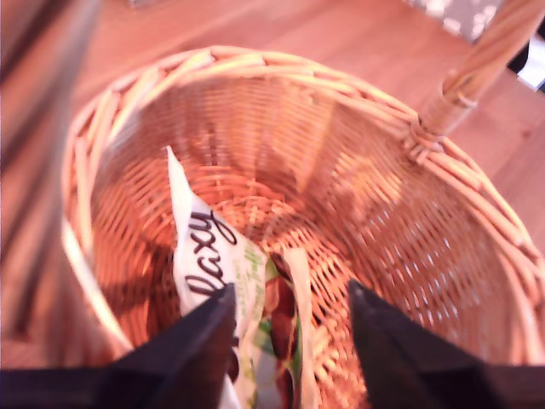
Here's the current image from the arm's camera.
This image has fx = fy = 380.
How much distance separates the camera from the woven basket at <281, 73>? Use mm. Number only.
194
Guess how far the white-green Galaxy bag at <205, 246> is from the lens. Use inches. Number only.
6.4
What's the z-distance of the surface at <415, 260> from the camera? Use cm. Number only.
22.2
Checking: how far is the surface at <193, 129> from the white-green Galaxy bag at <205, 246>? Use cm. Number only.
8.5
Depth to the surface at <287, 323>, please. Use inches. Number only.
7.5
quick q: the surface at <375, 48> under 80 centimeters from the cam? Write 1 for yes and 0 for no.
1
